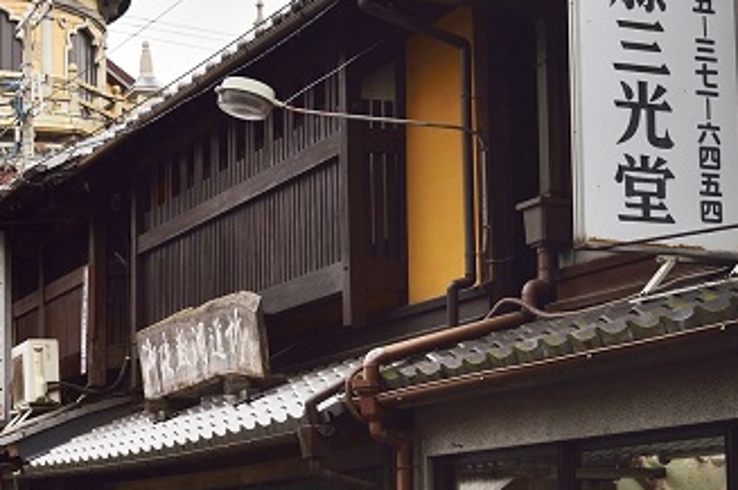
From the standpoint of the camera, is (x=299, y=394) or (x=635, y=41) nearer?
(x=635, y=41)

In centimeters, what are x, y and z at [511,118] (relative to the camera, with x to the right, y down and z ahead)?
(98, -88, 1216)

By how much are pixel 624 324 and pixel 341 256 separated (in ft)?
16.0

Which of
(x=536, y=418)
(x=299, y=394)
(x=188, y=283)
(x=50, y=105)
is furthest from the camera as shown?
(x=50, y=105)

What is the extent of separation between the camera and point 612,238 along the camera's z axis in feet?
29.0

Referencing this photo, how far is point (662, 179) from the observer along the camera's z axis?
29.5 ft

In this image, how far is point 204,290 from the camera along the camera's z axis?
635 inches

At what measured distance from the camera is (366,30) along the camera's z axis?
1359 centimetres

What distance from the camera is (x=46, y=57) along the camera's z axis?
136ft

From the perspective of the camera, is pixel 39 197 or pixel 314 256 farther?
pixel 39 197

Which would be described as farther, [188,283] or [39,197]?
[39,197]

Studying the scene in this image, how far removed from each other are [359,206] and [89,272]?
6.73m

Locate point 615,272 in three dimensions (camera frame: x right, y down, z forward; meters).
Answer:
(1.51, 0.17, 10.80)

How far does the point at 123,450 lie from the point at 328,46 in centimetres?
401

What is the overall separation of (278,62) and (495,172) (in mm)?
3219

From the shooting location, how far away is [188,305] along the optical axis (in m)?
16.5

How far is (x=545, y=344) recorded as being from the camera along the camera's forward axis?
9.23 m

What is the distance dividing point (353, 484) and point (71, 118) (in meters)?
30.6

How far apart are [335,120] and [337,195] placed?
2.01 ft

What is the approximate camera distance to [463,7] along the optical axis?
1254 cm

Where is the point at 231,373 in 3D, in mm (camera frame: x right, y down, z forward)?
(-1180, 1104, 14607)

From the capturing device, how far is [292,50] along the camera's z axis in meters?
14.2

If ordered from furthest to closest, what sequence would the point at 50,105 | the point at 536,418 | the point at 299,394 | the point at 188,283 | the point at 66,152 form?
the point at 50,105, the point at 66,152, the point at 188,283, the point at 299,394, the point at 536,418
